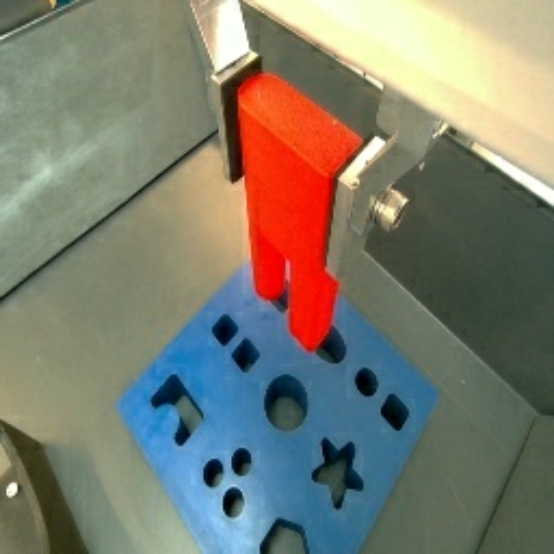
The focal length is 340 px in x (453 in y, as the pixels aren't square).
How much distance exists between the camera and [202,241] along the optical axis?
48.6cm

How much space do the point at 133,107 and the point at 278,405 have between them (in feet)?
1.280

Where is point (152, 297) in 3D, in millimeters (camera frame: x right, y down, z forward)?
(-156, 21, 446)

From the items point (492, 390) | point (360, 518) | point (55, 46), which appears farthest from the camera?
point (55, 46)

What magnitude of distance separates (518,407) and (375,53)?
42.4cm

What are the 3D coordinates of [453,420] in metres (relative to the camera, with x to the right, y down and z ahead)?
(0.204, 0.121, 0.374)

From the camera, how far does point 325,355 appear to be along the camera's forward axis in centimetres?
40.6

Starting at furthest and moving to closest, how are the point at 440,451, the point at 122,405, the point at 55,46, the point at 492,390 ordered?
1. the point at 55,46
2. the point at 492,390
3. the point at 440,451
4. the point at 122,405

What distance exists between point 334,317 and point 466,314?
6.48 inches

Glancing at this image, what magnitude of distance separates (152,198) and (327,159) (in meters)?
0.463

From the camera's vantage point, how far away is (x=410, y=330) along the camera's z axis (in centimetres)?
42.2

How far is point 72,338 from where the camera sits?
1.383 ft

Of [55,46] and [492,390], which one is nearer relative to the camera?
[492,390]

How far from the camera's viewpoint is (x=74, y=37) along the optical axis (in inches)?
17.01

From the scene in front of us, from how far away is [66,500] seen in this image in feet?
1.124

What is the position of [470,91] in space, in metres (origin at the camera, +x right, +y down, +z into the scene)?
(0.039, -0.027, 0.065)

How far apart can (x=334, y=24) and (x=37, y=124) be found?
490mm

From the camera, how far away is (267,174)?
135 millimetres

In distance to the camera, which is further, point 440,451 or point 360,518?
point 440,451

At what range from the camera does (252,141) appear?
0.133 m

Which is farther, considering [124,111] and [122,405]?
[124,111]

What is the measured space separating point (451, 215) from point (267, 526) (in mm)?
305

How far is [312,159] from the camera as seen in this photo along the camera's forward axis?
0.112 meters
